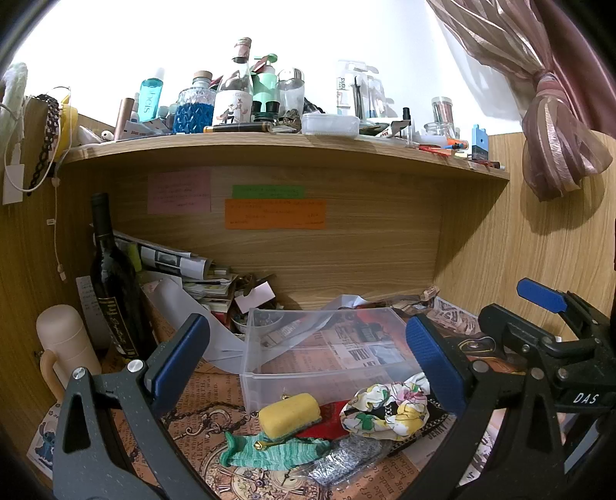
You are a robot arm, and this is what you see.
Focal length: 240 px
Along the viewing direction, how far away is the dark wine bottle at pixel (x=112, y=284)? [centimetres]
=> ~22.3 centimetres
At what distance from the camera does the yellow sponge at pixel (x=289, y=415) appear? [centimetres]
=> ~18.9 centimetres
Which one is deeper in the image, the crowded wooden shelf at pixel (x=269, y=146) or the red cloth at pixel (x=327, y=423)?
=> the crowded wooden shelf
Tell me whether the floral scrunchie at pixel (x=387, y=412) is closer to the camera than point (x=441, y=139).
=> yep
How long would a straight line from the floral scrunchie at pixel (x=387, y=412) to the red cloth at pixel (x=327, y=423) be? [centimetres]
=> ~6.4 centimetres
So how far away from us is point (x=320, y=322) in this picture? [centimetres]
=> ~40.1 centimetres
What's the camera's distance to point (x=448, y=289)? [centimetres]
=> ~51.9 centimetres
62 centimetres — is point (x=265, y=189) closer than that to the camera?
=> yep
